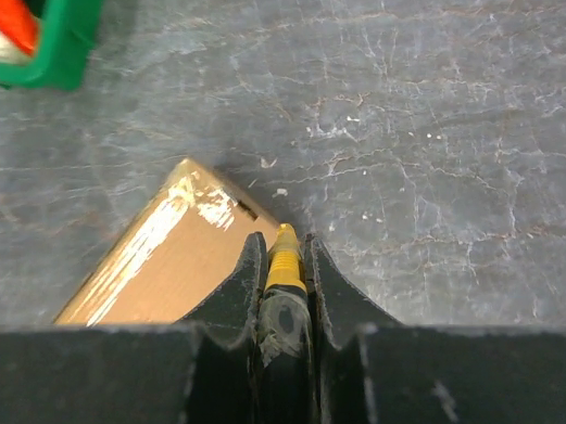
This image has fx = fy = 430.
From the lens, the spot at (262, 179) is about 32 cm away.
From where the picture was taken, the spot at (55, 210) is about 34 cm away.
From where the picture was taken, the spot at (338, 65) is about 32 cm away.
